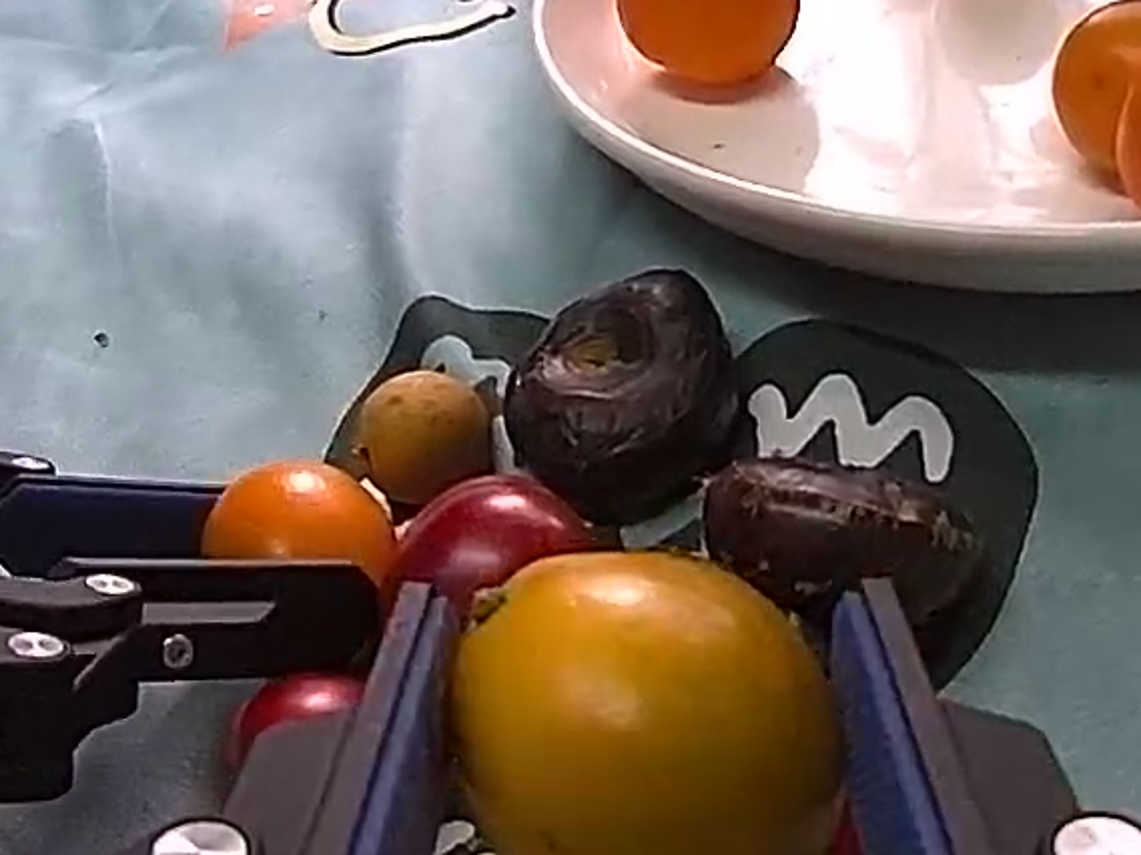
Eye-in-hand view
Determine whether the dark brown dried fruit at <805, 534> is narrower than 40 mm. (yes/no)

yes

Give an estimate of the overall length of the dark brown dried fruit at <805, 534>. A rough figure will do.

41 mm

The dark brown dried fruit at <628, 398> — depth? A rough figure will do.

220 mm

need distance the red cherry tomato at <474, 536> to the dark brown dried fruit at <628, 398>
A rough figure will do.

46 mm

